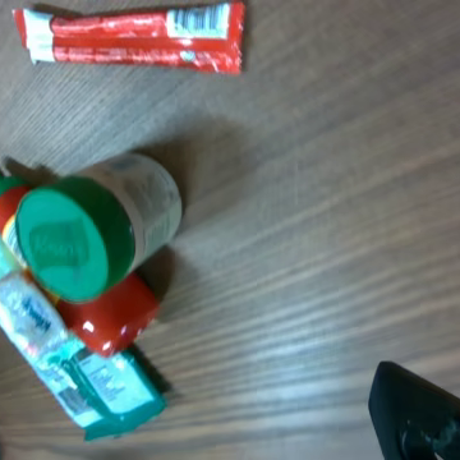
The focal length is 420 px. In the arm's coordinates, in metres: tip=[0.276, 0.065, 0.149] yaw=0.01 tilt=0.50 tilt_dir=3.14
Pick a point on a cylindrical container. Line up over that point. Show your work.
Cylindrical container: at (100, 219)
Where the gripper would land: (315, 187)
Gap right in the image: about -0.086 m
Gap up in the image: about -0.009 m
Image right, in the arm's axes = (cos(yaw), sin(yaw)) = (cos(0.01), sin(0.01)) = (1.000, 0.010)
Image up, in the arm's axes = (-sin(yaw), cos(yaw)) = (-0.010, 1.000)
Move = gap right * image right + gap up * image up = -0.086 * (1.000, 0.010) + (-0.009) * (-0.010, 1.000) = (-0.086, -0.010) m
Target = tip + move = (0.276, 0.065) + (-0.086, -0.010) = (0.190, 0.055) m
Length of the move = sqrt((-0.086)^2 + (-0.010)^2) = 0.087 m
Lined up before moving (within 0.02 m)? 0.087 >= 0.02, so no
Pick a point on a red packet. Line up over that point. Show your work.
Red packet: at (182, 37)
Where the gripper would land: (315, 187)
Gap right in the image: about -0.076 m
Gap up in the image: about 0.073 m
Image right, in the arm's axes = (cos(yaw), sin(yaw)) = (cos(0.01), sin(0.01)) = (1.000, 0.010)
Image up, in the arm's axes = (-sin(yaw), cos(yaw)) = (-0.010, 1.000)
Move = gap right * image right + gap up * image up = -0.076 * (1.000, 0.010) + 0.073 * (-0.010, 1.000) = (-0.077, 0.072) m
Target = tip + move = (0.276, 0.065) + (-0.077, 0.072) = (0.199, 0.137) m
Length of the move = sqrt((-0.077)^2 + 0.072^2) = 0.105 m
Lined up before moving (within 0.02 m)? 0.105 >= 0.02, so no
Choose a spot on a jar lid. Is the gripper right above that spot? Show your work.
Jar lid: at (74, 228)
Where the gripper would land: (315, 187)
Gap right in the image: about -0.099 m
Gap up in the image: about -0.015 m
Image right, in the arm's axes = (cos(yaw), sin(yaw)) = (cos(0.01), sin(0.01)) = (1.000, 0.010)
Image up, in the arm's axes = (-sin(yaw), cos(yaw)) = (-0.010, 1.000)
Move = gap right * image right + gap up * image up = -0.099 * (1.000, 0.010) + (-0.015) * (-0.010, 1.000) = (-0.099, -0.016) m
Target = tip + move = (0.276, 0.065) + (-0.099, -0.016) = (0.177, 0.049) m
Length of the move = sqrt((-0.099)^2 + (-0.016)^2) = 0.100 m
Lined up (within 0.02 m)? 0.100 >= 0.02, so no
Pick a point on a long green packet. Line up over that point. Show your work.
Long green packet: at (111, 400)
Where the gripper would land: (315, 187)
Gap right in the image: about -0.142 m
Gap up in the image: about -0.221 m
Image right, in the arm's axes = (cos(yaw), sin(yaw)) = (cos(0.01), sin(0.01)) = (1.000, 0.010)
Image up, in the arm's axes = (-sin(yaw), cos(yaw)) = (-0.010, 1.000)
Move = gap right * image right + gap up * image up = -0.142 * (1.000, 0.010) + (-0.221) * (-0.010, 1.000) = (-0.140, -0.222) m
Target = tip + move = (0.276, 0.065) + (-0.140, -0.222) = (0.136, -0.157) m
Length of the move = sqrt((-0.140)^2 + (-0.222)^2) = 0.262 m
Lined up before moving (within 0.02 m)? 0.262 >= 0.02, so no
